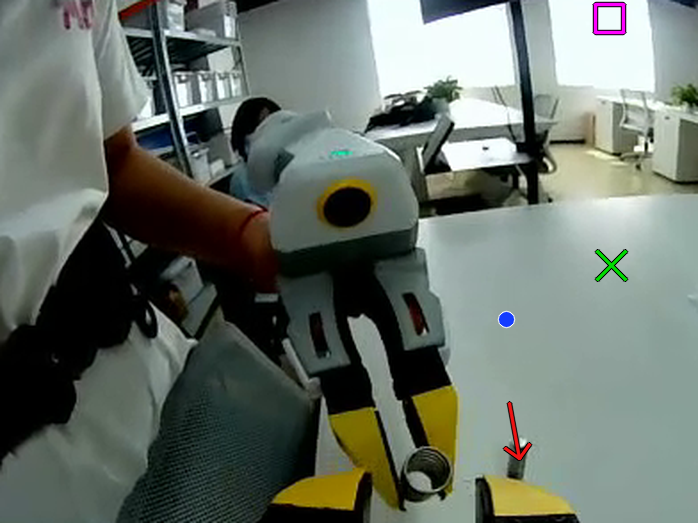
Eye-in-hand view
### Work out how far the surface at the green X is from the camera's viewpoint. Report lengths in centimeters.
53.6

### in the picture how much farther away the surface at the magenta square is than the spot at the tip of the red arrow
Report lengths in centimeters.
278.3

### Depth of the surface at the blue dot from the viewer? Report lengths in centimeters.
48.8

